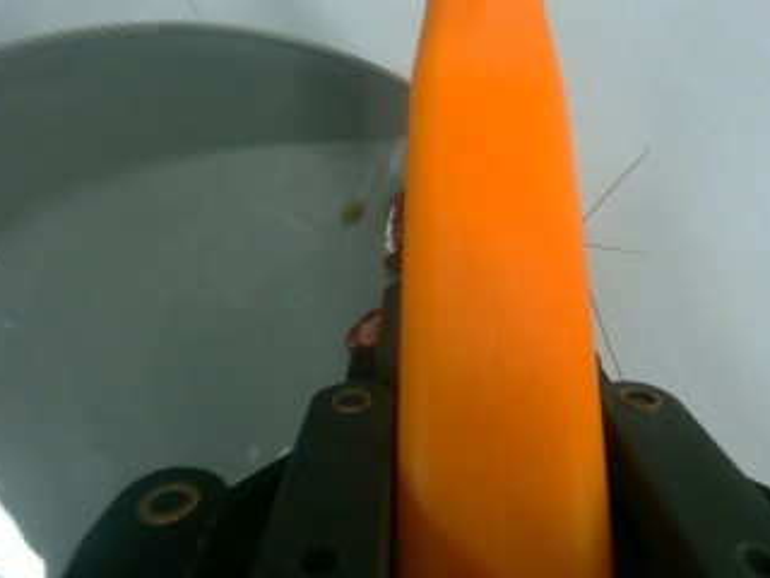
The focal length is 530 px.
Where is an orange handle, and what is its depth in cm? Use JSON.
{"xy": [501, 475], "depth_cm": 6.4}
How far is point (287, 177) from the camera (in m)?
0.157
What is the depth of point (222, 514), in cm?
6.0
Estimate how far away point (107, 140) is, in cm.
16.4
